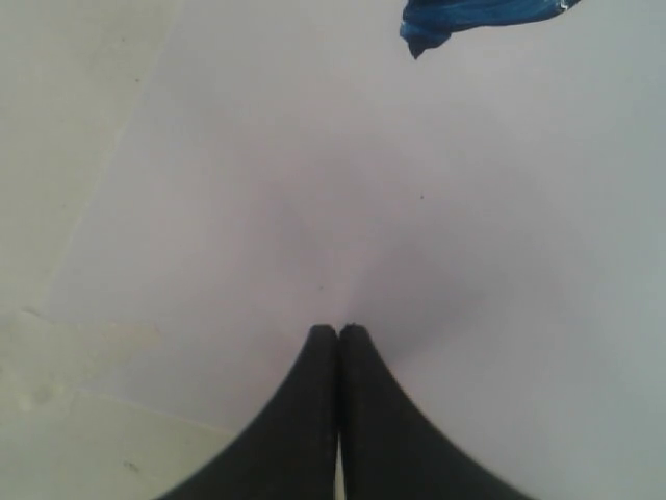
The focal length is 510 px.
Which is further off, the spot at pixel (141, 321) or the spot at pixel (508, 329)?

spot at pixel (508, 329)

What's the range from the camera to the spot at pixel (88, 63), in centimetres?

12.7

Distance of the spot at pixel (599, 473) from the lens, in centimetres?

15.5

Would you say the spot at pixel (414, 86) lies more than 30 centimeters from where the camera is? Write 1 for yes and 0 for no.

0

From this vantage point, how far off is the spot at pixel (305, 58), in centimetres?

14.5

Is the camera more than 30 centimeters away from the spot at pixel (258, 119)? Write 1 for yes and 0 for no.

0

